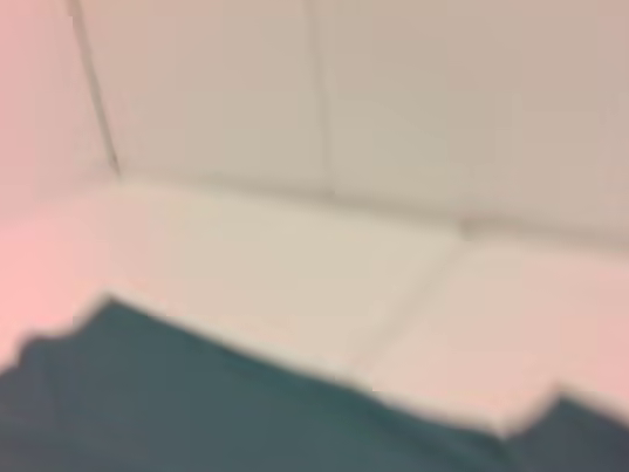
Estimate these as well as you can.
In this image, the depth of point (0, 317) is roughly 709 millimetres.
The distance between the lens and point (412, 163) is 847 millimetres.
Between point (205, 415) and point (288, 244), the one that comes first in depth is point (205, 415).
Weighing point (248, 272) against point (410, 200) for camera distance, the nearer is point (248, 272).
